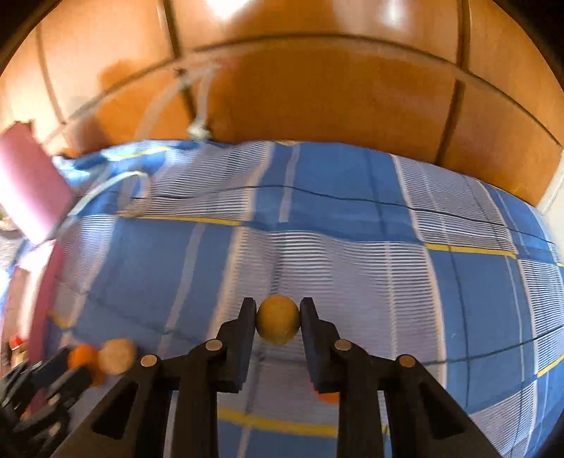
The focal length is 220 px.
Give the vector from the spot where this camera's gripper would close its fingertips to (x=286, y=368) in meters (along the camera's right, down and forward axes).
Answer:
(0.005, 0.046, 0.001)

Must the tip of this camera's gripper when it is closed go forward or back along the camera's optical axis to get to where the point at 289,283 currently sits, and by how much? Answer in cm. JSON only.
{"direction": "forward", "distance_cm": 3.8}

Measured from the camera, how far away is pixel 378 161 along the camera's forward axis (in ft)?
0.778

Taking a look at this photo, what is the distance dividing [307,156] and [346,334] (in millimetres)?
205

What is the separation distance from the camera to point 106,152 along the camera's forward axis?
0.303m

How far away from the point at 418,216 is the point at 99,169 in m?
0.574

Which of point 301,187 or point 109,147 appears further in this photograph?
point 109,147

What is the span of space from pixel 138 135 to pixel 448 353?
521mm

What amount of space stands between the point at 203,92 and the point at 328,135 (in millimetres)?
195

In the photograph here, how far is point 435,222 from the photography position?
0.608 feet

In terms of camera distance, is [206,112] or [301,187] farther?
[206,112]

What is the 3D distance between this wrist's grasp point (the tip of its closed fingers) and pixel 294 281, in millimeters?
41

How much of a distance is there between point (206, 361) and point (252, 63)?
31.2 centimetres

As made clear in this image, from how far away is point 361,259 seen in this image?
0.563 ft

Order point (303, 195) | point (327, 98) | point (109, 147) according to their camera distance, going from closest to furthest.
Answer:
point (303, 195) → point (327, 98) → point (109, 147)

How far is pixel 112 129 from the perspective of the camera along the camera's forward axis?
0.945 ft

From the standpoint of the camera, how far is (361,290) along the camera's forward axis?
0.157 m

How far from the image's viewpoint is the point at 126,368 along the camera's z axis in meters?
0.111

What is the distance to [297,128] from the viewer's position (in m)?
0.278

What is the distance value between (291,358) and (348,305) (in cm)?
5.7

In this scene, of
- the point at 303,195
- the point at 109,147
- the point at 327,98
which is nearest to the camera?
the point at 303,195

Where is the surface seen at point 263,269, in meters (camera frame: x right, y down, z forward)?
(-0.011, 0.019, 0.176)

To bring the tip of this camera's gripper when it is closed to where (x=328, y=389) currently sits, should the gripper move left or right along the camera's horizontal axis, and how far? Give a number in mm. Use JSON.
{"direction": "right", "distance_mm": 17}

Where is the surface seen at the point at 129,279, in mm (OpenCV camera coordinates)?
(-148, 33, 178)

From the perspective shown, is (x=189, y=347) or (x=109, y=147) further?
(x=109, y=147)

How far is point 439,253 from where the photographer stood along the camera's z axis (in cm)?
16.5

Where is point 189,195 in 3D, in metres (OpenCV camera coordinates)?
(-0.107, -0.062, 0.241)
